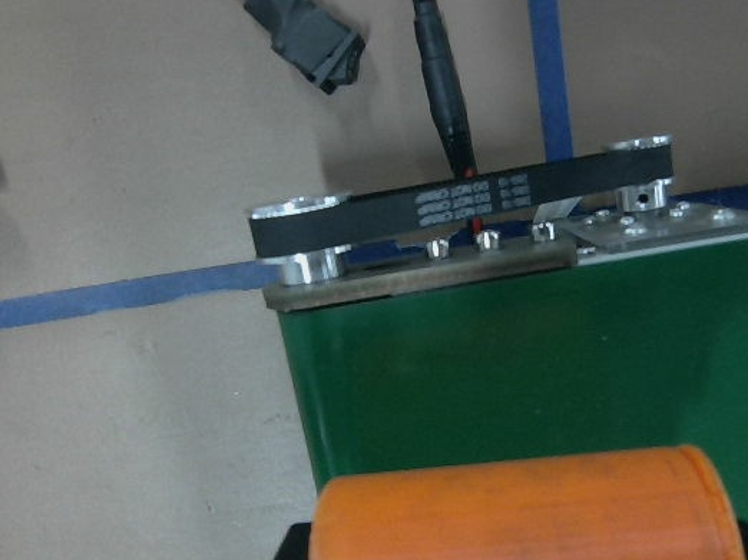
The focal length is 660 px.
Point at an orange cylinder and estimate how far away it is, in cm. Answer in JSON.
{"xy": [523, 543], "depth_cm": 11.2}
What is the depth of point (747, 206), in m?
0.246
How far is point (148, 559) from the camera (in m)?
0.260
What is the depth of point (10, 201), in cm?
22.5
